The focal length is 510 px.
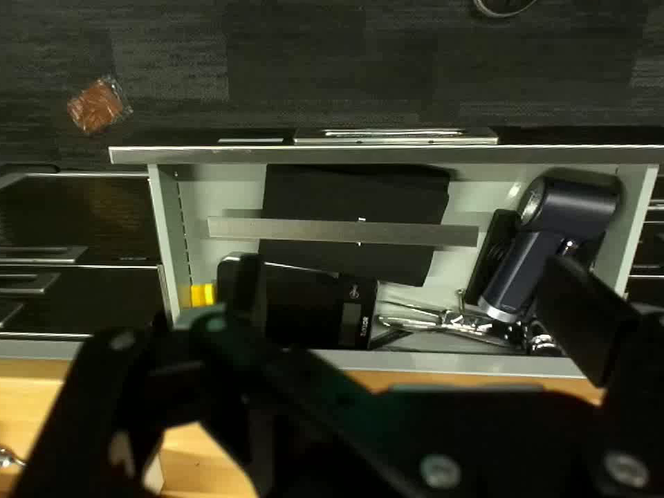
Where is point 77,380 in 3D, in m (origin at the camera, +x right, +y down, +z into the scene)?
(-0.047, 0.024, 0.092)

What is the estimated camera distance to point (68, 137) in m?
1.470

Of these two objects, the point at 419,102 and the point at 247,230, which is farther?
the point at 419,102

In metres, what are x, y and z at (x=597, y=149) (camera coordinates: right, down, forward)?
(0.265, -0.100, 0.518)

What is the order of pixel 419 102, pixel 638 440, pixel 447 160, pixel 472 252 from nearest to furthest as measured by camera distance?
pixel 638 440, pixel 447 160, pixel 472 252, pixel 419 102

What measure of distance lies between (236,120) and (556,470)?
1428 millimetres

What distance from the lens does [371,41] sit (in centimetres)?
132.0

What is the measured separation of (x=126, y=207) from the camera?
3.517 feet

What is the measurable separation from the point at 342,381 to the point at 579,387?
0.556 m

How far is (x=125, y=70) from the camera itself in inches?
54.22

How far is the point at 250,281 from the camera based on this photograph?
0.135 metres

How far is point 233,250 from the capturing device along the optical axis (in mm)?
639

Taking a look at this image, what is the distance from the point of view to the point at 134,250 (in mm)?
863

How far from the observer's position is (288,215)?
591mm

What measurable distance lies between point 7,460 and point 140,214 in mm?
546

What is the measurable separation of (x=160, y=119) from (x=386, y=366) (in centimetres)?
112.7

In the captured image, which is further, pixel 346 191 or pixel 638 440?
pixel 346 191
